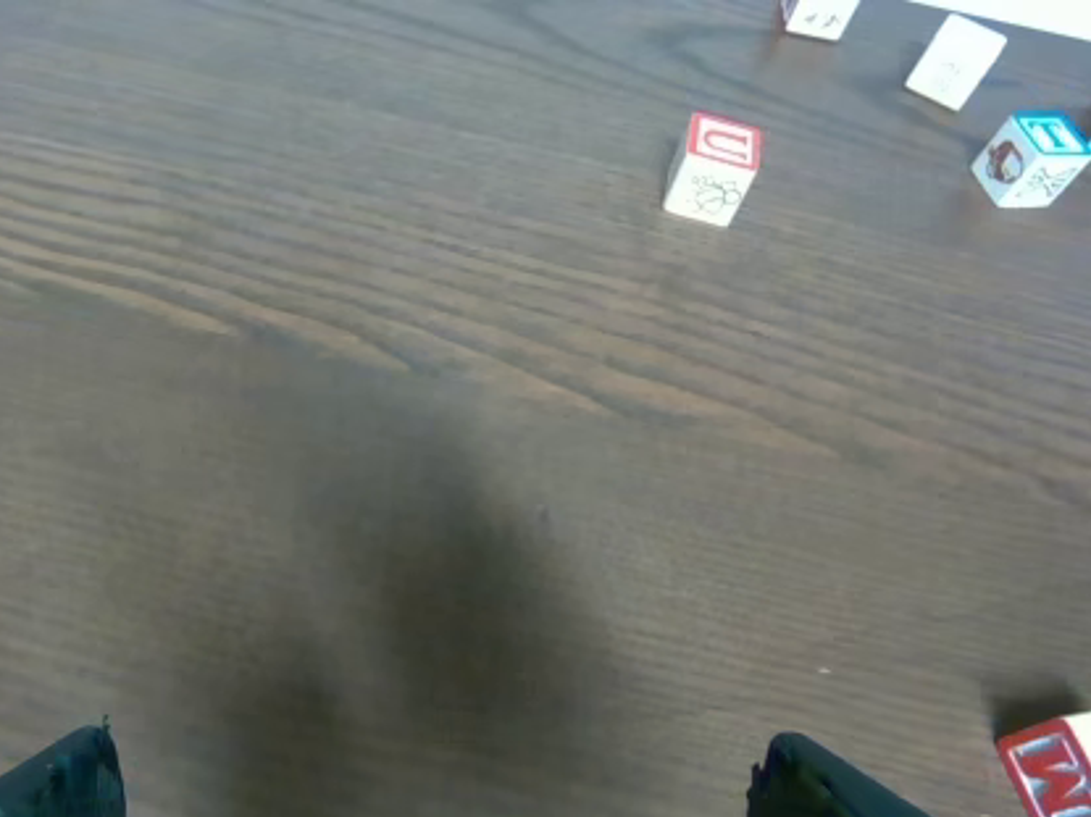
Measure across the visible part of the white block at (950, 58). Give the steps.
True size ~ 3.2 cm
Edges: (928, 44), (982, 78)
Size in the image = sqrt((982 - 928)**2 + (78 - 44)**2) = 64 px
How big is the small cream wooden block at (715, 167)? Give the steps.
True size ~ 4.0 cm
Edges: (698, 218), (731, 121)
Size in the image = sqrt((731 - 698)**2 + (218 - 121)**2) = 102 px
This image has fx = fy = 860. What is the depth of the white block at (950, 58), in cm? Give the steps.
Distance = focal length * true size / size in the image = 860 * 3.2 / 64 = 43.0 cm
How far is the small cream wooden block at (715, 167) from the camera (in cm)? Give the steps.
Distance = focal length * true size / size in the image = 860 * 4.0 / 102 = 33.7 cm
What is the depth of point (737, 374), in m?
0.32
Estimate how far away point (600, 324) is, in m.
0.33
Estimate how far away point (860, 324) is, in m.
0.35
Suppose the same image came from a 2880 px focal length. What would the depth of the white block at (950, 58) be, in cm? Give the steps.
Distance = focal length * true size / size in the image = 2880 * 3.2 / 64 = 144.0 cm
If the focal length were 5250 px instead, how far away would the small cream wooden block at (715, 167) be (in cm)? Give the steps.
Distance = focal length * true size / size in the image = 5250 * 4.0 / 102 = 205.9 cm
